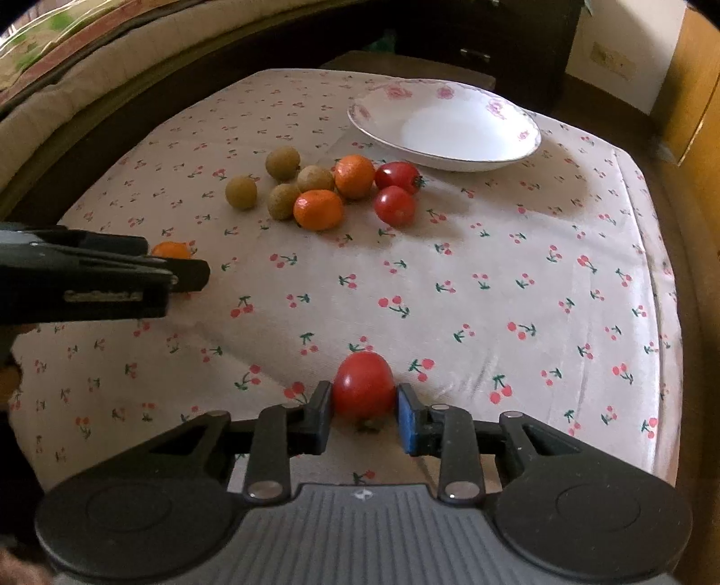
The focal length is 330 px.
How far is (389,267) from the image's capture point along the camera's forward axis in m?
0.218

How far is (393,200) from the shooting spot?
8.69 inches

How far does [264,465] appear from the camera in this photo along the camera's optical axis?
6.5cm

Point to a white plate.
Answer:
(508, 155)

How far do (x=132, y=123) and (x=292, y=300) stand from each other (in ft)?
1.186

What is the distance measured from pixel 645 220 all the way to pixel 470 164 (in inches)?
8.19

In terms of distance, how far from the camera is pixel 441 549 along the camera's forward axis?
42 millimetres

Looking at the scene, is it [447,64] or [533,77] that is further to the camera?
[533,77]

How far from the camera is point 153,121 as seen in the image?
0.334 metres

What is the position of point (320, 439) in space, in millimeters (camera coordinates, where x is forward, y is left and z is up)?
(96, 13, -39)

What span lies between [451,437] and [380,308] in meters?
0.129

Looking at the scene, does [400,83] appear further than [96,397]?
Yes

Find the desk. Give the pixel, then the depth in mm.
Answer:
(517, 279), 211 mm

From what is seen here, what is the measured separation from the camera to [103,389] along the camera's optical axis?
0.172 m

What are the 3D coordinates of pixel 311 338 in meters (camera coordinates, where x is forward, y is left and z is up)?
(0.193, 0.030, -0.015)

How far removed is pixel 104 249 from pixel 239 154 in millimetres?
180

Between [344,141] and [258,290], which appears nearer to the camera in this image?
[258,290]

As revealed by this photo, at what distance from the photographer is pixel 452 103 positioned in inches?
12.64

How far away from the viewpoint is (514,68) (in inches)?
29.27
